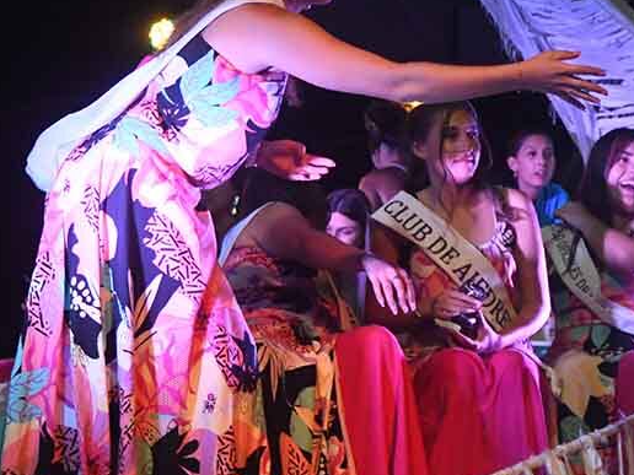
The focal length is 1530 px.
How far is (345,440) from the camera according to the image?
159 inches

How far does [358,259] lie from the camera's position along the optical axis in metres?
4.48

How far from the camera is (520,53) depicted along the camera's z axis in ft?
17.0

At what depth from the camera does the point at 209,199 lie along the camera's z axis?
4.53 meters

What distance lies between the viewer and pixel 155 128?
11.9 ft

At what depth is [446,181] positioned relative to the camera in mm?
4928

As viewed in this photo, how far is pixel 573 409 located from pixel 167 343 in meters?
1.82

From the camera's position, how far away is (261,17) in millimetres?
3524

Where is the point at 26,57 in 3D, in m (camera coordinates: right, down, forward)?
(-1.38, -0.87, 7.54)

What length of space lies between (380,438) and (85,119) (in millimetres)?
1152

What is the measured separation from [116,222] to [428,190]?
161cm

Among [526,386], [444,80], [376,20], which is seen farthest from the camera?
[376,20]

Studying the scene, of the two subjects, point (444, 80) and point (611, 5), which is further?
point (611, 5)

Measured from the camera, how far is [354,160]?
29.4 feet

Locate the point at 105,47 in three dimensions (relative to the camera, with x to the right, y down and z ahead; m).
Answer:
(-1.06, -0.96, 7.88)

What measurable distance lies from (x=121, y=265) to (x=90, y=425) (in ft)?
1.19

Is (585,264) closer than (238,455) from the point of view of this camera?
No

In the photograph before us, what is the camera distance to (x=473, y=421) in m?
4.44

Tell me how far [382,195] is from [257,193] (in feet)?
1.92

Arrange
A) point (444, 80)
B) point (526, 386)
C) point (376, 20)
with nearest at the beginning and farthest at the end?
1. point (444, 80)
2. point (526, 386)
3. point (376, 20)

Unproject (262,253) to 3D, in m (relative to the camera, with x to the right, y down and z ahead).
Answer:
(-0.16, 0.05, 4.53)

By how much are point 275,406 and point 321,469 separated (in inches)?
9.4

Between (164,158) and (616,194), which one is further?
(616,194)
